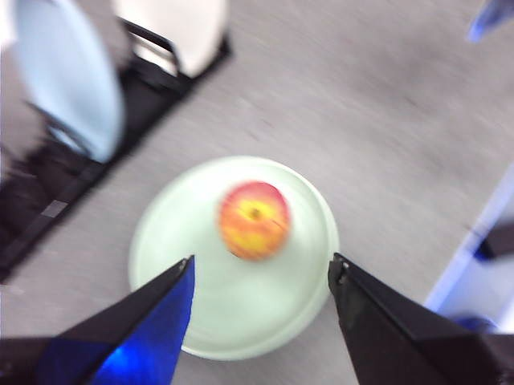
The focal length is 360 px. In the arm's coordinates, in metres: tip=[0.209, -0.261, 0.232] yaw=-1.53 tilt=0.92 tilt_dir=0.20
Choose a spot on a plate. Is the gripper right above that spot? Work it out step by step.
Plate: at (252, 306)
Spot straight below the gripper: (317, 352)
Error right in the image ≈ -0.057 m
Error up in the image ≈ 0.040 m
Image right, in the arm's axes = (cos(yaw), sin(yaw)) = (cos(-1.53), sin(-1.53)) = (0.041, -0.999)
Image up, in the arm's axes = (-sin(yaw), cos(yaw)) = (0.999, 0.041)
Move = error right * image right + error up * image up = -0.057 * (0.041, -0.999) + 0.040 * (0.999, 0.041) = (0.038, 0.059) m
New position = tip + move = (0.209, -0.261) + (0.038, 0.059) = (0.247, -0.202) m
Length of the move = sqrt(0.038^2 + 0.059^2) = 0.070 m
Lined up (within 0.02 m)? 0.070 >= 0.02, so no
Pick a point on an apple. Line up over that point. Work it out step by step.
Apple: at (254, 220)
Spot straight below the gripper: (317, 352)
Error right in the image ≈ -0.039 m
Error up in the image ≈ 0.096 m
Image right, in the arm's axes = (cos(yaw), sin(yaw)) = (cos(-1.53), sin(-1.53)) = (0.041, -0.999)
Image up, in the arm's axes = (-sin(yaw), cos(yaw)) = (0.999, 0.041)
Move = error right * image right + error up * image up = -0.039 * (0.041, -0.999) + 0.096 * (0.999, 0.041) = (0.094, 0.043) m
New position = tip + move = (0.209, -0.261) + (0.094, 0.043) = (0.303, -0.218) m
Length of the move = sqrt(0.094^2 + 0.043^2) = 0.103 m
Lined up before moving (within 0.02 m)? 0.103 >= 0.02, so no
